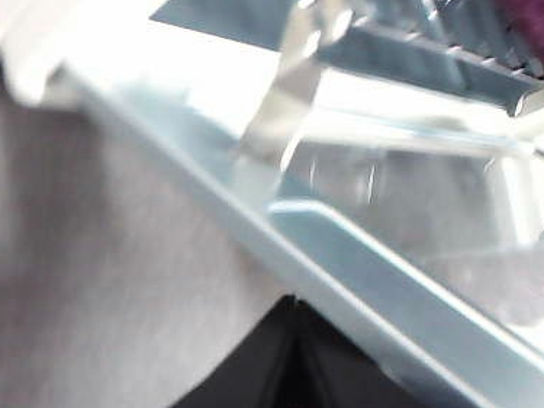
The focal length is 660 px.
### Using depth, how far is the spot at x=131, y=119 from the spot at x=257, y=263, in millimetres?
124 mm

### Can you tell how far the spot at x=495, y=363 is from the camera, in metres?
0.104 m

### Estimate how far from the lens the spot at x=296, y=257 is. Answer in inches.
4.5 in

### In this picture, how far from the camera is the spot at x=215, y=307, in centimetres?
23.9 cm

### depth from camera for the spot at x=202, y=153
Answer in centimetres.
14.4 cm

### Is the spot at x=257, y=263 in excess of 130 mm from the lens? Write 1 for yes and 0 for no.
1

